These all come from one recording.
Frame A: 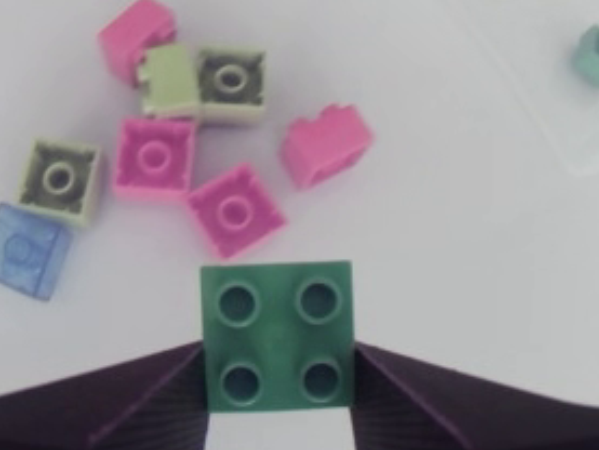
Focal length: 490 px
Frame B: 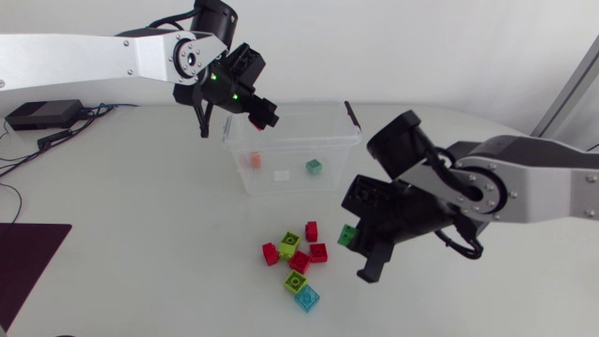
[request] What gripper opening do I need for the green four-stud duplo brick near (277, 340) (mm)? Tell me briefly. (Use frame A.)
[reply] Best guess: 30 mm.
